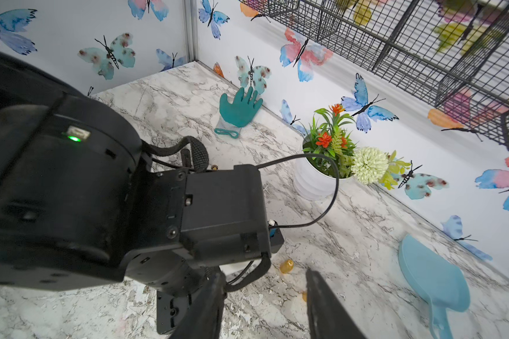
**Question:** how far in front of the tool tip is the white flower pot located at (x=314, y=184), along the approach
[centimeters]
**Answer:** 29 cm

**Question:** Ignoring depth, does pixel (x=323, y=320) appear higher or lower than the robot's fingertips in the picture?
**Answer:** lower

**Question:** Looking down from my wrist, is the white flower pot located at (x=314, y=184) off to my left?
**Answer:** no

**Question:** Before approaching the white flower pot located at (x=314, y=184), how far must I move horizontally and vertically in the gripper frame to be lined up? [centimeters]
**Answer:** right 11 cm and down 11 cm

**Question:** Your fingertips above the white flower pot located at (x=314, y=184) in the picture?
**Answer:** no

